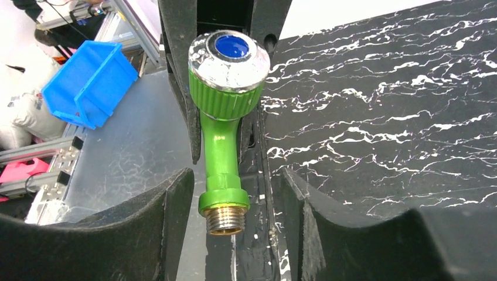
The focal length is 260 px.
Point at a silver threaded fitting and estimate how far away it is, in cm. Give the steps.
Location: (225, 218)
Opposite edges: (206, 220), (244, 220)
Size in the image = 244 - 206 = 38 px
Actual size ≈ 2.0 cm
Distance = focal length × actual size / size in the image = 260 × 2.0 / 38 = 13.7 cm
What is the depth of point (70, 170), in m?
0.666
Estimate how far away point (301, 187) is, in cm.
11.0
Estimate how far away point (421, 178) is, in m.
0.439
